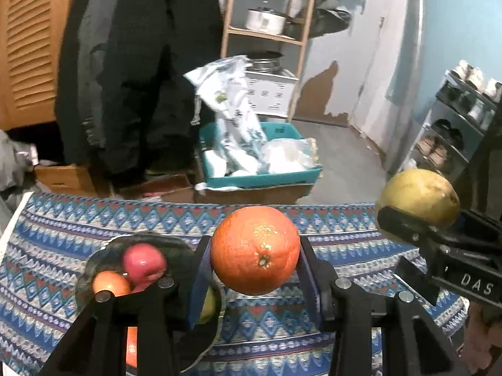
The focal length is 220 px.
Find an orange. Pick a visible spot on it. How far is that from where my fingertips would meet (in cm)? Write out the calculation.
Where the fingertips would meet: pixel (252, 241), depth ≈ 13.1 cm
Orange: pixel (255, 245), depth ≈ 9.1 cm
Ahead = object depth - fingertip depth = 9.1 - 13.1 = -4.0 cm
Right of the fingertips ≈ 0.1 cm
Down from the fingertips ≈ -0.9 cm
Straight-line distance = √(ahead² + right² + down²) = √((-4.0)² + 0.1² + (-0.9)²) = 4.1 cm
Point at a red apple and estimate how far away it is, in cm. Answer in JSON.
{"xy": [144, 261], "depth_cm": 28.8}
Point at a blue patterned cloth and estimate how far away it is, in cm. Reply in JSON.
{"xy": [269, 356], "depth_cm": 24.1}
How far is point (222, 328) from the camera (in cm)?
27.8
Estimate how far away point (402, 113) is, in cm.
124.2
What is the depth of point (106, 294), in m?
0.06
